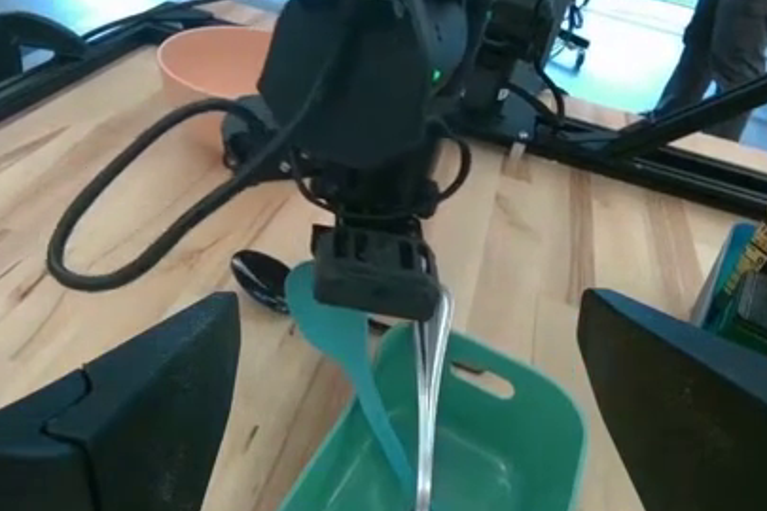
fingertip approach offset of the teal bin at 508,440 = 154 mm
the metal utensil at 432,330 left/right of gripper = Right
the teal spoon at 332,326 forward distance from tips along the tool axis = 167 mm
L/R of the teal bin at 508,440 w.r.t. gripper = Right
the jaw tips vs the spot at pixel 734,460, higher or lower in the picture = Higher
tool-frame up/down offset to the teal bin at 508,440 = 158 mm down
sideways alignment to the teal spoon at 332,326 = 26 mm to the left
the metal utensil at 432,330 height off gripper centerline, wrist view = 99 mm down
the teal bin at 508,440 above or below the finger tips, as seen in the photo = Below
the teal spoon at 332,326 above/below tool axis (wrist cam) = 100 mm down
